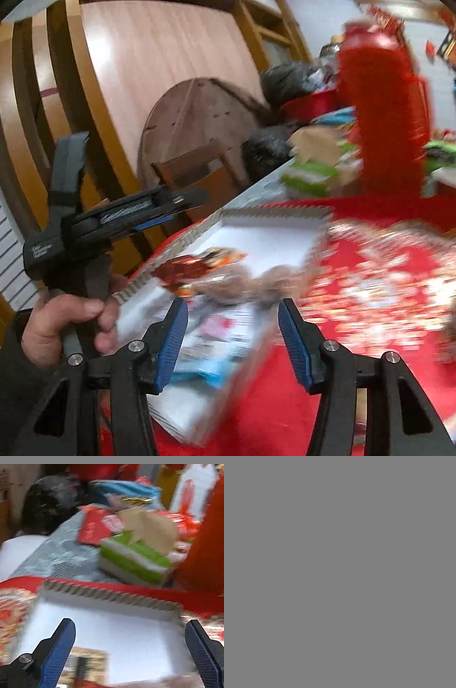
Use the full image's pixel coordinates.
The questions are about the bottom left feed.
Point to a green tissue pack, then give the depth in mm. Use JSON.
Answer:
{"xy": [135, 559], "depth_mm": 364}

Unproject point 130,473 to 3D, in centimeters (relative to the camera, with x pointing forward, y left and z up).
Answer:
(116.7, -11.7, 73.2)

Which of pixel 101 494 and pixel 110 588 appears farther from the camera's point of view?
pixel 101 494

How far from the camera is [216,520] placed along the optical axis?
30.4cm

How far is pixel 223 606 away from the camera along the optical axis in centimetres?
32.7

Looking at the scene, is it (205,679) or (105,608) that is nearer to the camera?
(205,679)

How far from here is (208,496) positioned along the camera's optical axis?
262.5cm

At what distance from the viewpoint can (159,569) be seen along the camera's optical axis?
0.345 meters

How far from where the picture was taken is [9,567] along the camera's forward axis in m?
0.566

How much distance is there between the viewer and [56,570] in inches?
15.06

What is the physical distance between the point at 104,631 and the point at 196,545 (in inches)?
10.00

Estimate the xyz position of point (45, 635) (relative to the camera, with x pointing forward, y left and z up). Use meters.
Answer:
(0.228, 0.090, -0.078)

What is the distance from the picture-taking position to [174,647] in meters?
0.257

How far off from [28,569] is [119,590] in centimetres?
19.7

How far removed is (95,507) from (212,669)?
0.971 meters

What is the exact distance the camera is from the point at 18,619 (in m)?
0.238

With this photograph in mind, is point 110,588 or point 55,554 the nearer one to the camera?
point 110,588

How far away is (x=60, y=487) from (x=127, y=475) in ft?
2.053
